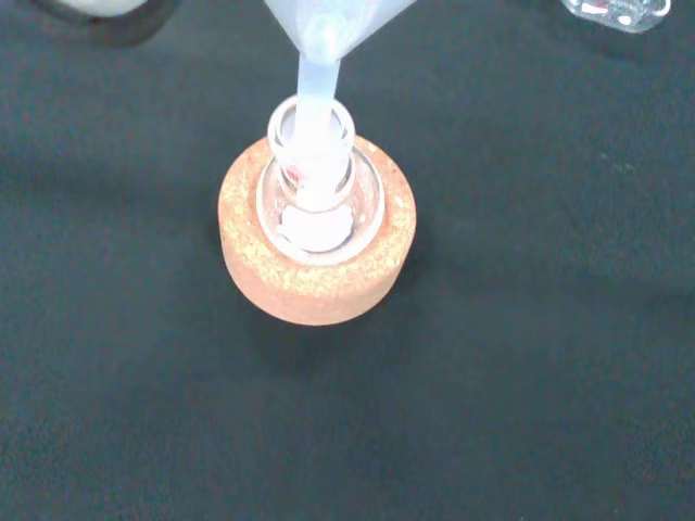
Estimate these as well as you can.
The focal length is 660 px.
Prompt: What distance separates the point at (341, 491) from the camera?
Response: Around 24.4 centimeters.

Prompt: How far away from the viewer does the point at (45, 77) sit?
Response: It's roughly 30.6 centimeters from the lens.

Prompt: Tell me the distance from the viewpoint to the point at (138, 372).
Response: 25.4 centimeters, roughly.

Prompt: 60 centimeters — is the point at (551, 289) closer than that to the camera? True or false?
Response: True.

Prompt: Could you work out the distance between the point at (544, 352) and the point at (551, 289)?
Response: That's roughly 3.0 centimeters.

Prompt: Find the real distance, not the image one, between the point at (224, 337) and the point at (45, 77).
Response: ~15.1 centimeters

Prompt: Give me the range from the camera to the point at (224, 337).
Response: I'd say 26.4 centimeters.

